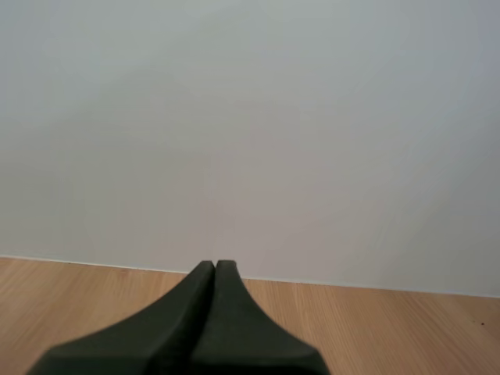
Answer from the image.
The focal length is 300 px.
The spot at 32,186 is 10.0 cm above the work surface.
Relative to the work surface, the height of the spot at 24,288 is 0.0 cm.
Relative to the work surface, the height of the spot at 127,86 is 22.0 cm.
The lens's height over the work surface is 25.3 cm.
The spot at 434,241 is 7.9 cm above the work surface.
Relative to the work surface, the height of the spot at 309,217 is 9.5 cm.
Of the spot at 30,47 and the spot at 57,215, the spot at 30,47 is higher.
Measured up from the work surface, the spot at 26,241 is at 2.6 cm.
